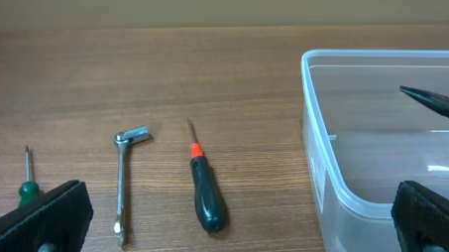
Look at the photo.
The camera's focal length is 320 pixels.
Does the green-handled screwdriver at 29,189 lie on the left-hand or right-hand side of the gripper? Left for the green-handled screwdriver at 29,189.
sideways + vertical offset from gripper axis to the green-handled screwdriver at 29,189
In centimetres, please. It's 19.2 centimetres left and 13.9 centimetres down.
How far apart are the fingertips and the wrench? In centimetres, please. 28.3 centimetres, roughly.
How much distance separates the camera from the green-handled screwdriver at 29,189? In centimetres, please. 28.4 centimetres from the camera.
